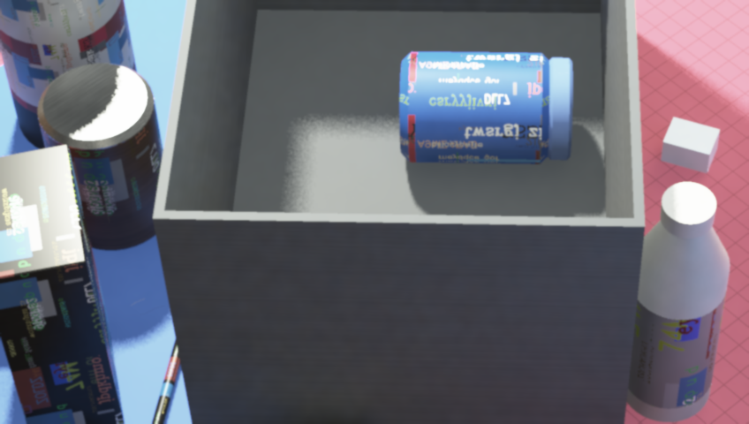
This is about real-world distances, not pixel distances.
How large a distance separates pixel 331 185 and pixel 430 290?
273 mm

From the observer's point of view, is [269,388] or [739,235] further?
[739,235]

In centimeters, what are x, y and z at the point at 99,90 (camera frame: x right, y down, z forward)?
(-17.5, -7.7, 129.3)

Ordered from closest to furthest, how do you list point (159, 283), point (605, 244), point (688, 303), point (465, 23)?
point (605, 244) < point (688, 303) < point (159, 283) < point (465, 23)

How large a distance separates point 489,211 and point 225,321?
0.27m

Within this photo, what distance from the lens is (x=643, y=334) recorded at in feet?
3.92

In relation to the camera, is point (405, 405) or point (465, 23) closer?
point (405, 405)

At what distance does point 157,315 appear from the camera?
131.5cm

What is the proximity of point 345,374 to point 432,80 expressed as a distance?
0.791 ft

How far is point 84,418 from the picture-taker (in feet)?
4.07

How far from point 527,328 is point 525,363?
34mm

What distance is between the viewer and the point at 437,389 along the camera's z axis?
3.908 ft

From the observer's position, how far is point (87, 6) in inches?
51.40

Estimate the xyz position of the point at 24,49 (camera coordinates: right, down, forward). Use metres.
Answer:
(-0.228, -0.106, 1.327)

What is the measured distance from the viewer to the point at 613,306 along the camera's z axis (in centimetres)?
112.0

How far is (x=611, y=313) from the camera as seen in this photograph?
112.5 cm

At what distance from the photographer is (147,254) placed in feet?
4.42
